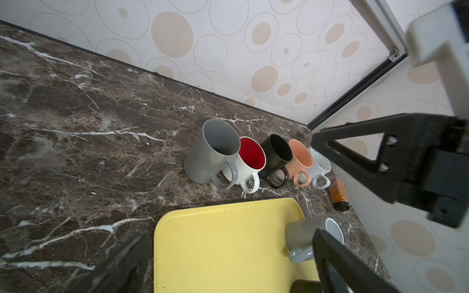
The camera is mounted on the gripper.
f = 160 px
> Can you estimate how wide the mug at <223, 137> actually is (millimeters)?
89 millimeters
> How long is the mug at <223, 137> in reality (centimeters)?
13 centimeters
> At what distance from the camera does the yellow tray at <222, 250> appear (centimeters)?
30 centimeters
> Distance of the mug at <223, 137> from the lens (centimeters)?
35 centimeters
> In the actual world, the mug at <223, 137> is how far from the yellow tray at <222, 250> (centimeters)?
20 centimeters
